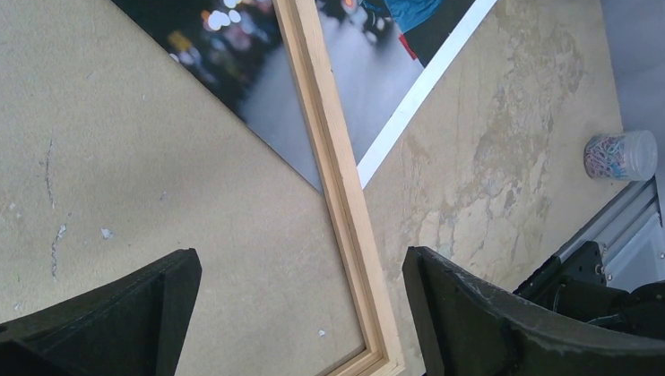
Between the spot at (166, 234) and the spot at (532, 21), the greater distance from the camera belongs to the spot at (532, 21).
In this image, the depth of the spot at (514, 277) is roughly 41.7 centimeters.
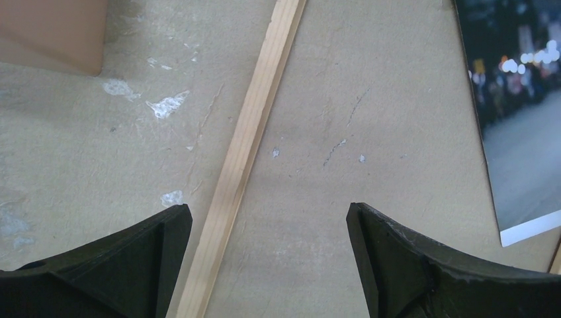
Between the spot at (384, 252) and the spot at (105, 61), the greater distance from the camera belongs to the spot at (105, 61).
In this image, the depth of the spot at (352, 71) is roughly 22.4 centimeters.
